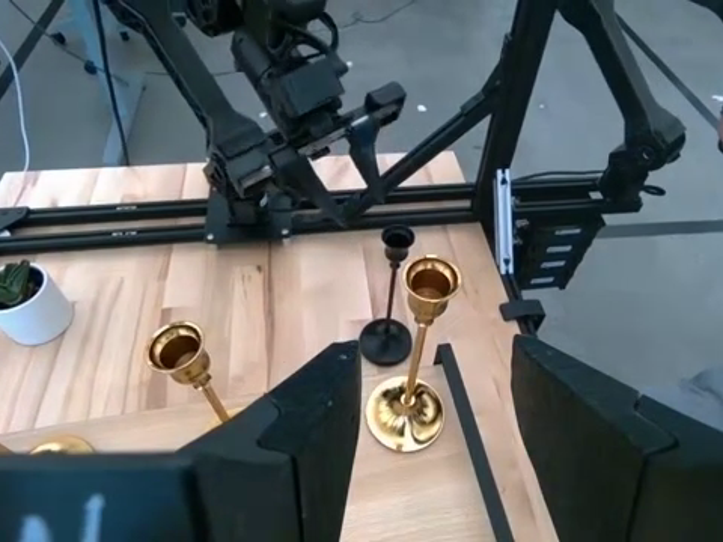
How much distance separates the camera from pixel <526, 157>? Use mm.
2227 millimetres.
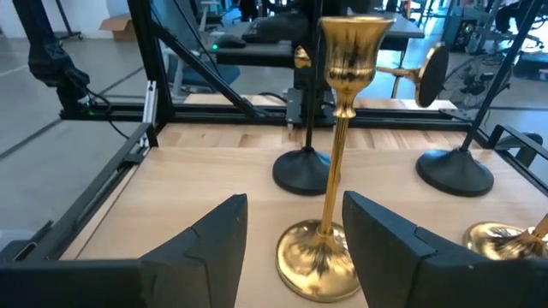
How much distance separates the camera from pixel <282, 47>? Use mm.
1030 millimetres.
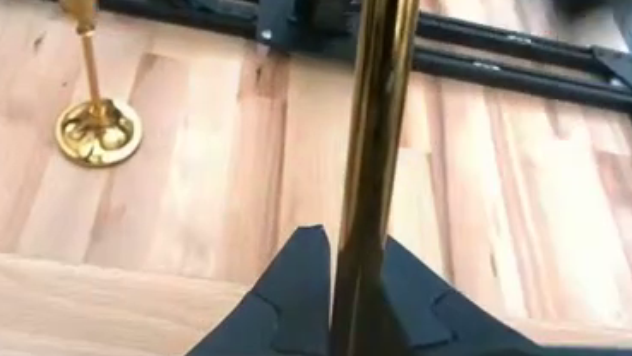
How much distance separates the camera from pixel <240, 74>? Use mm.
507 millimetres.
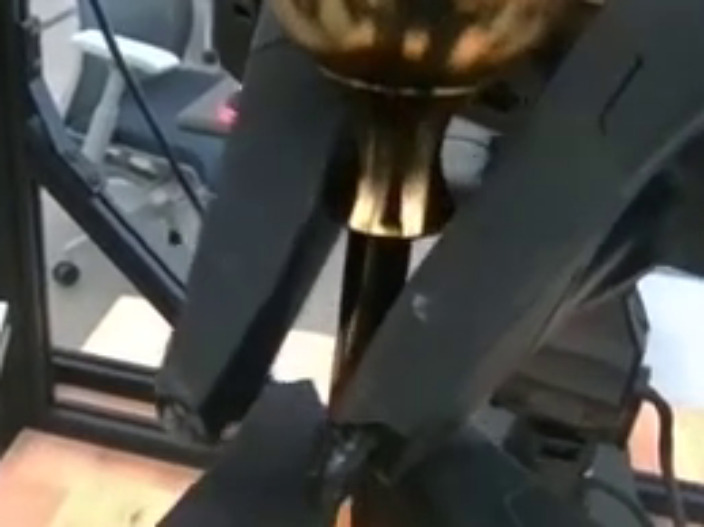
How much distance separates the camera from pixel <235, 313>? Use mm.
78 millimetres.
